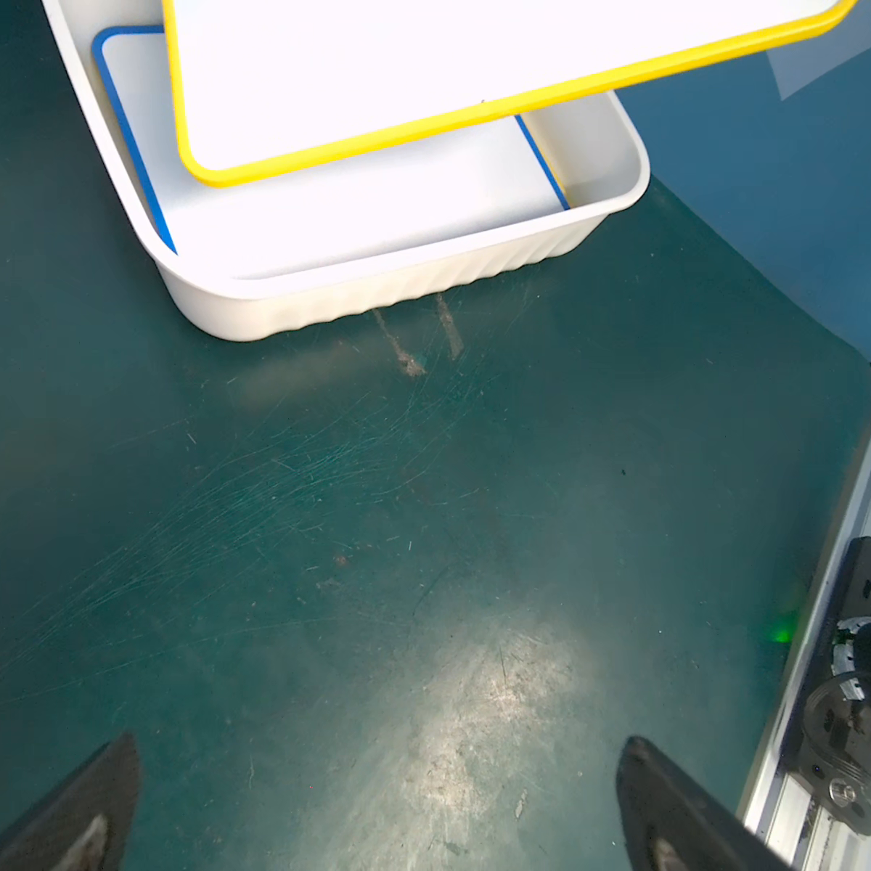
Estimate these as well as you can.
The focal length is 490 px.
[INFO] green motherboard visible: NO
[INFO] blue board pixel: (365,210)
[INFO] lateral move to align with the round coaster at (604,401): no round coaster in view
